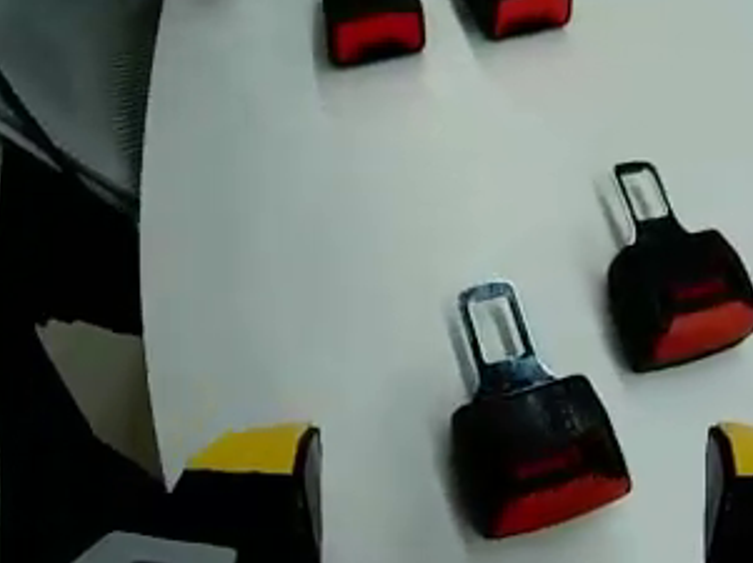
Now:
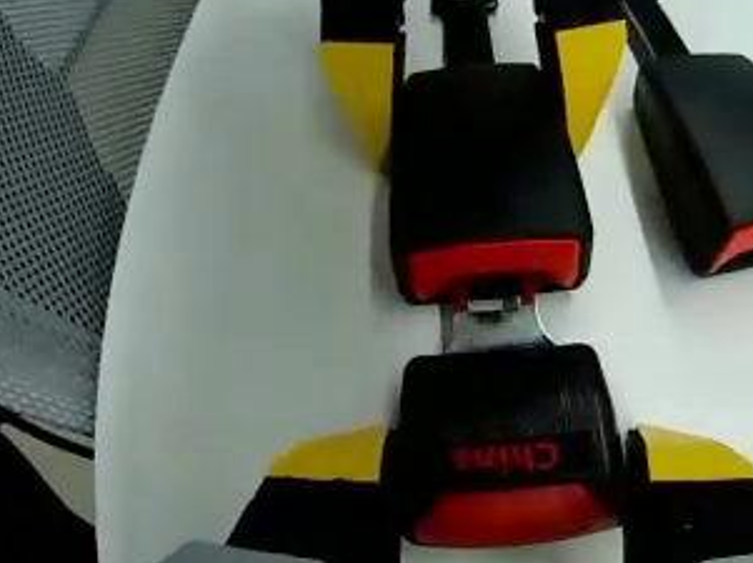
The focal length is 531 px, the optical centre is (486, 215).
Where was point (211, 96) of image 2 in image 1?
[183, 14]
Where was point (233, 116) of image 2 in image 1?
[201, 21]
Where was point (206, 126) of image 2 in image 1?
[183, 28]
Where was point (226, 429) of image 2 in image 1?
[217, 159]
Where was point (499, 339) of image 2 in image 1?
[367, 78]
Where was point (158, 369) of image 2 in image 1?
[171, 144]
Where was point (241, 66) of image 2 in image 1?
out of view
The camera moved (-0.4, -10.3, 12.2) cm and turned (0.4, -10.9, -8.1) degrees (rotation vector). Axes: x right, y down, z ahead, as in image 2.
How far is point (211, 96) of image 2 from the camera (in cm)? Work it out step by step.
In image 1: (183, 14)
Lens distortion: too large to triangulate
Depth ≈ 20.1 cm
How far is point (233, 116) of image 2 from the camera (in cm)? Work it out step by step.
In image 1: (201, 21)
Lens distortion: too large to triangulate
Depth ≈ 19.5 cm
